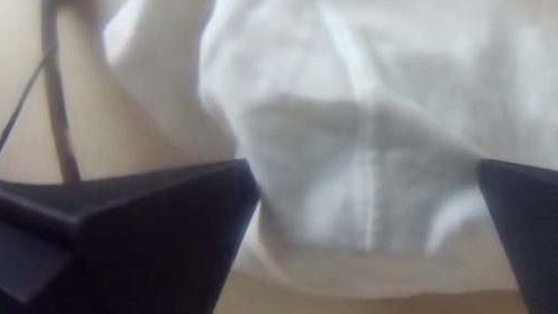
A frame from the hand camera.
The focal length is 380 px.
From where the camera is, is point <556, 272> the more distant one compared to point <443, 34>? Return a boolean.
false
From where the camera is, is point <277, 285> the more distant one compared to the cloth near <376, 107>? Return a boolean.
true
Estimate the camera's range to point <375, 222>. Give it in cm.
10.7 cm
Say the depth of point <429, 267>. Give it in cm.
11.6 cm
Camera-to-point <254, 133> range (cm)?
11.0 cm
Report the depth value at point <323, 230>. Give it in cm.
11.1 cm
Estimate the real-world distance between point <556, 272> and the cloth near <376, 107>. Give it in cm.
6.5 cm
